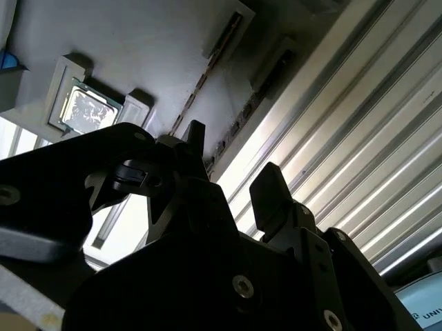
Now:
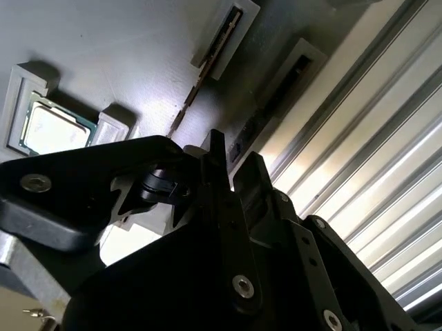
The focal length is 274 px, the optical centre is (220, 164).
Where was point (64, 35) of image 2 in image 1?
[99, 32]
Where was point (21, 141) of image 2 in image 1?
[60, 118]
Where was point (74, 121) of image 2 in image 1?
[104, 102]
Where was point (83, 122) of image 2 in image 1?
[112, 103]
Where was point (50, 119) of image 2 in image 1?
[86, 100]
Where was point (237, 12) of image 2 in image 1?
[238, 16]
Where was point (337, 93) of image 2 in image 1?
[318, 81]
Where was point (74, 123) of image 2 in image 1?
[105, 103]
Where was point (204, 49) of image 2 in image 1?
[211, 45]
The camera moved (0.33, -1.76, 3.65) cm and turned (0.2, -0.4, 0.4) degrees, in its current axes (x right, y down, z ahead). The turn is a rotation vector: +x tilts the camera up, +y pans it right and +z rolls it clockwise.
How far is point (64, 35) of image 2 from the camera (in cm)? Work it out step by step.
In image 1: (99, 32)
Lens distortion: small
With the camera's turn undone = (99, 32) rotated by (-0.2, 0.4, -0.4) degrees = (101, 34)
Parallax in x = 101 - 64 = 37 px
Pixels from centre = 101 - 220 = -119 px
Depth = (focal length * move right - pixels from centre * move ahead) / parallax = (274 * 0.33 - (-119) * 3.65) / 37 = (90.42 - (-434.35)) / 37 = 524.77 / 37 = 14.2 cm
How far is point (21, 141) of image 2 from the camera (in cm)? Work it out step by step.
In image 1: (60, 118)
Lens distortion: small
With the camera's turn undone = (60, 118) rotated by (-0.2, 0.4, -0.4) degrees = (62, 120)
Parallax in x = 62 - 21 = 41 px
Pixels from centre = 62 - 220 = -158 px
Depth = (focal length * move right - pixels from centre * move ahead) / parallax = (274 * 0.33 - (-158) * 3.65) / 41 = (90.42 - (-576.7)) / 41 = 667.12 / 41 = 16.3 cm
